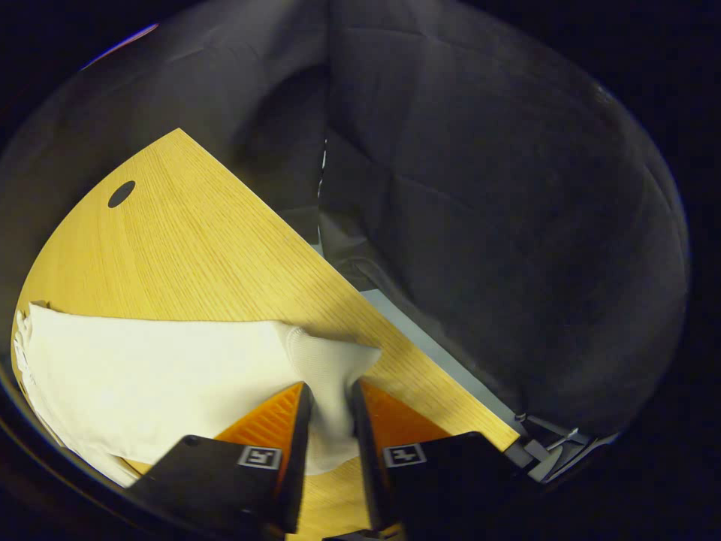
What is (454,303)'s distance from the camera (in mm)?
692

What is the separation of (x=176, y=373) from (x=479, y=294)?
2.086ft

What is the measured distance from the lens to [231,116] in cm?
37.7

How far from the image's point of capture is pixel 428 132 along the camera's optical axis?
374 millimetres

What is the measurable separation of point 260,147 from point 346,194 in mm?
342

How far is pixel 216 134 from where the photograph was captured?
1.292 ft

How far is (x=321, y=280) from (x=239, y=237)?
0.087 meters

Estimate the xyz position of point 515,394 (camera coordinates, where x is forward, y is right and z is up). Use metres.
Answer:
(0.643, 0.602, -0.508)

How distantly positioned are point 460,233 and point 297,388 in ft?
1.622

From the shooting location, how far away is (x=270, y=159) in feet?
1.899

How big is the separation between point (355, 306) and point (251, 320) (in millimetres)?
75

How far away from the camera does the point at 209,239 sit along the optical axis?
18.5 cm

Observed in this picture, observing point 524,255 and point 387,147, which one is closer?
point 524,255

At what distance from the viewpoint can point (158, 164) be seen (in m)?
0.246

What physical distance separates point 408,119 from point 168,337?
1.728ft

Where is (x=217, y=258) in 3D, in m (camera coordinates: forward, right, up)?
(0.177, -0.119, 0.012)

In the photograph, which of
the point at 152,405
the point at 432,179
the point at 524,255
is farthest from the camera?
the point at 432,179

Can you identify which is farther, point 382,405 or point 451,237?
point 451,237

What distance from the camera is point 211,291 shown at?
0.163m

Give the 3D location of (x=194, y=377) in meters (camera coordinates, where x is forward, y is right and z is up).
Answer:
(0.125, -0.115, -0.087)

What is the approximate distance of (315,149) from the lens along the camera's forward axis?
0.655 m

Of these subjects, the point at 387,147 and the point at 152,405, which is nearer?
the point at 152,405

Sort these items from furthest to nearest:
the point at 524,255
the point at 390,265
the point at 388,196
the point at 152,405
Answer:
the point at 390,265
the point at 388,196
the point at 524,255
the point at 152,405
